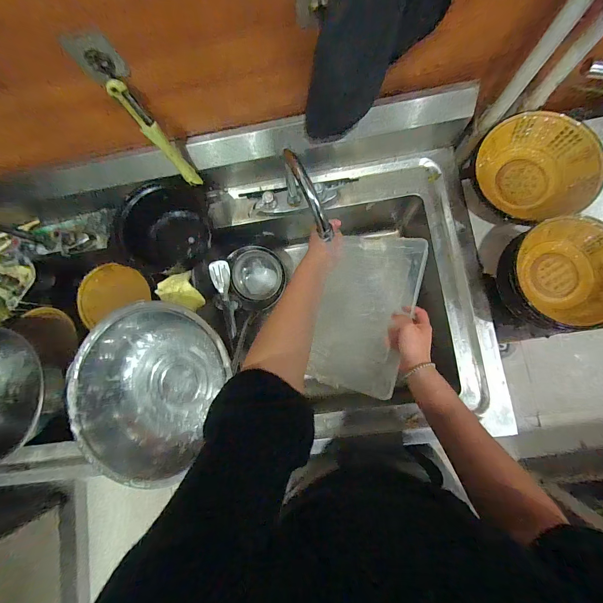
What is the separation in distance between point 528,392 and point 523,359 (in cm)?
13.4

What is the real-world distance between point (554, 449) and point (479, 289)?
41.15 inches

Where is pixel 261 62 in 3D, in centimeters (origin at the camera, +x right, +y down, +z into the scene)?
(-6.2, -37.2, 46.2)

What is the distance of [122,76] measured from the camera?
0.404 metres

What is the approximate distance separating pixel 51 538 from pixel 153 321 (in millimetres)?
1102

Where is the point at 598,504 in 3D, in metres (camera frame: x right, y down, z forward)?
(0.922, 0.631, 0.925)

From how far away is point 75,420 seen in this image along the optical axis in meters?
0.519

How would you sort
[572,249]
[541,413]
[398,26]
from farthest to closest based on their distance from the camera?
1. [541,413]
2. [572,249]
3. [398,26]

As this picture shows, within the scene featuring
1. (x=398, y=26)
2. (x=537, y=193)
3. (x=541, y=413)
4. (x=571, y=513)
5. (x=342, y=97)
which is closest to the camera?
(x=398, y=26)

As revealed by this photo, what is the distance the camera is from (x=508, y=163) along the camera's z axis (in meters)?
0.542

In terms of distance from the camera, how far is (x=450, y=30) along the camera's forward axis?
0.400 meters

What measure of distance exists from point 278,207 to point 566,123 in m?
0.516

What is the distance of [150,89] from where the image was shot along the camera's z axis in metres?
0.433

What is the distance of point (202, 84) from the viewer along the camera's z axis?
0.460 metres

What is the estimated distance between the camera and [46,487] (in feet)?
3.801

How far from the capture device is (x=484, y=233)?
0.561 m

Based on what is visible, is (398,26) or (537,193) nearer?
(398,26)

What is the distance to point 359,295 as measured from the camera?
588 mm

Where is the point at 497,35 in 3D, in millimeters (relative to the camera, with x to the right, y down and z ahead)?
(280, -379, 424)

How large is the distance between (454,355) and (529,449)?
3.193ft

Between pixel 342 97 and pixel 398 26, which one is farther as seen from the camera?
pixel 342 97

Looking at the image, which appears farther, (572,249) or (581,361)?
(581,361)

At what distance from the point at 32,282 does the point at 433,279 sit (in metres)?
0.885
